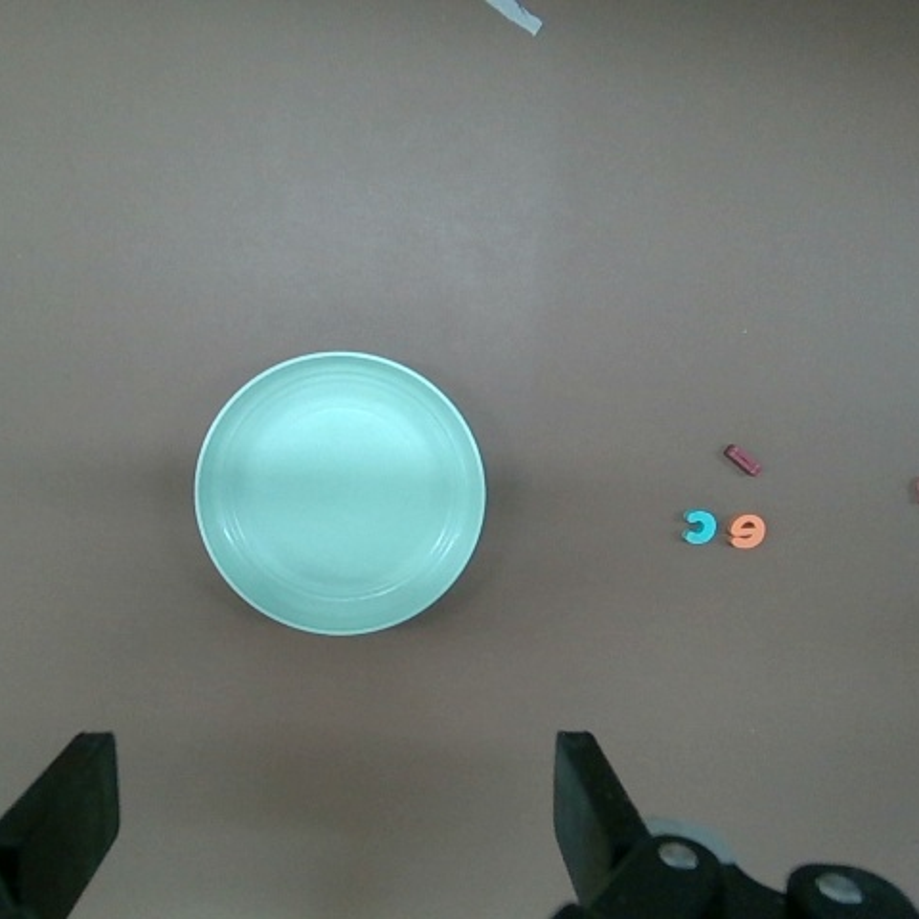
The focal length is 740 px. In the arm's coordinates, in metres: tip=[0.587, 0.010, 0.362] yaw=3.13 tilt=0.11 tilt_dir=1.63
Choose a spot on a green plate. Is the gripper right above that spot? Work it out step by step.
Green plate: at (337, 470)
Going straight down, the gripper lands at: (365, 454)
Offset right in the image ≈ -0.020 m
Offset up in the image ≈ -0.011 m
Image right, in the arm's axes = (cos(yaw), sin(yaw)) = (cos(3.13), sin(3.13)) = (-1.000, 0.012)
Image up, in the arm's axes = (-sin(yaw), cos(yaw)) = (-0.012, -1.000)
Move = offset right · image right + offset up · image up = -0.020 · (-1.000, 0.012) + (-0.011) · (-0.012, -1.000) = (0.020, 0.011) m
Goal = tip + move = (0.587, 0.010) + (0.020, 0.011) = (0.607, 0.021) m
Distance to move = √(0.020² + 0.011²) = 0.023 m
Lined up (within 0.02 m)? 0.023 ≥ 0.02, so no
